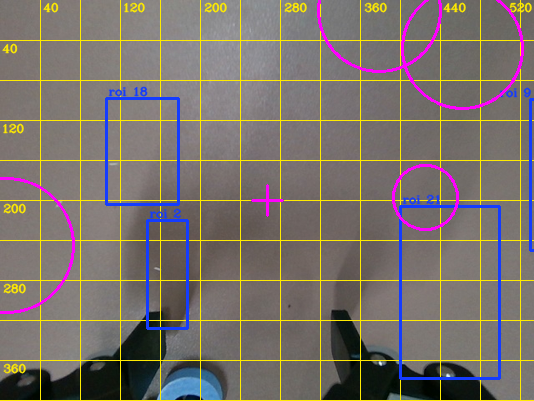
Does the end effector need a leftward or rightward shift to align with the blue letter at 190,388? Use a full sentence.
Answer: Relative to the end effector, the blue letter at 190,388 falls on the left.
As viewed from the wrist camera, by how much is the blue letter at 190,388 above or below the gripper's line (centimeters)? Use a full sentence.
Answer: Looking through the wrist camera, the vertical separation between the gripper's forward line and the blue letter at 190,388 is 2.7 centimeters down.
